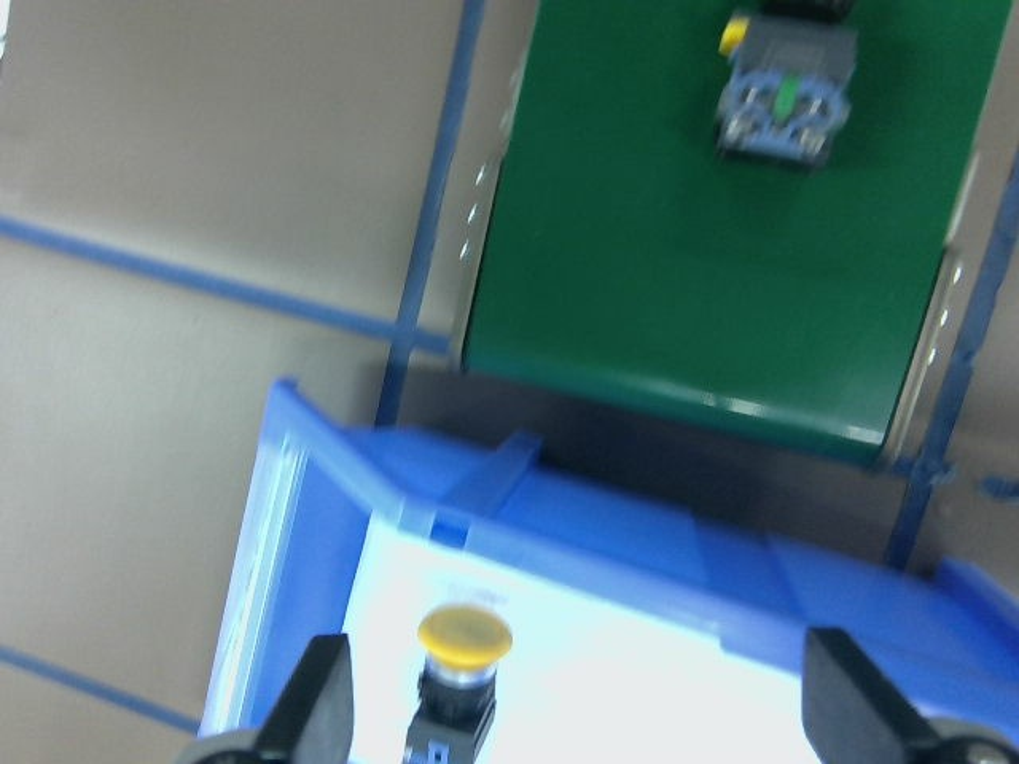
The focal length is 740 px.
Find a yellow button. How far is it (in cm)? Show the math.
Position in the image: (465, 637)
Opposite edges: (419, 639), (511, 639)
Size in the image = 511 - 419 = 92 px
Real size ≈ 4.1 cm
Depth = focal length · real size / size in the image = 740 · 4.1 / 92 = 33.0 cm
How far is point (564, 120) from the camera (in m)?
0.270
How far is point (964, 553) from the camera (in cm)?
32.0
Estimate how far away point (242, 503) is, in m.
0.382
